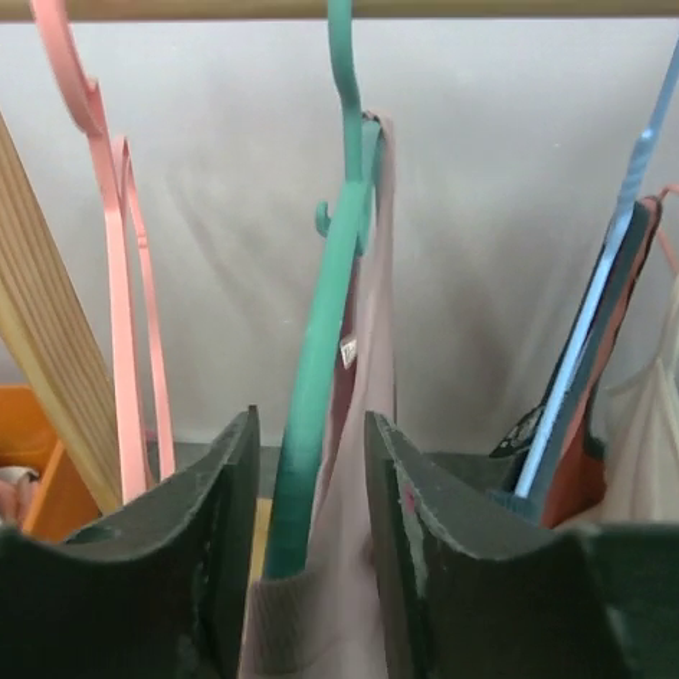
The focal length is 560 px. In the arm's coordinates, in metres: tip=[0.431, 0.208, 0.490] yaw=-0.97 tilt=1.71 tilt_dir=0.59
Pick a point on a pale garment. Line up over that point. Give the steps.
Pale garment: at (314, 625)
Spot straight below the gripper: (312, 425)
Gap right in the image ≈ -0.001 m
Gap up in the image ≈ -0.044 m
Image right, in the arm's axes = (cos(yaw), sin(yaw)) = (cos(-0.97), sin(-0.97)) = (0.565, -0.825)
Image up, in the arm's axes = (-sin(yaw), cos(yaw)) = (0.825, 0.565)
Move = gap right × image right + gap up × image up = -0.001 × (0.565, -0.825) + (-0.044) × (0.825, 0.565) = (-0.037, -0.024) m
Target = tip + move = (0.431, 0.208) + (-0.037, -0.024) = (0.394, 0.184) m
Distance to move = √((-0.037)² + (-0.024)²) = 0.044 m
Already lined up (within 0.02 m)? 0.044 ≥ 0.02, so no
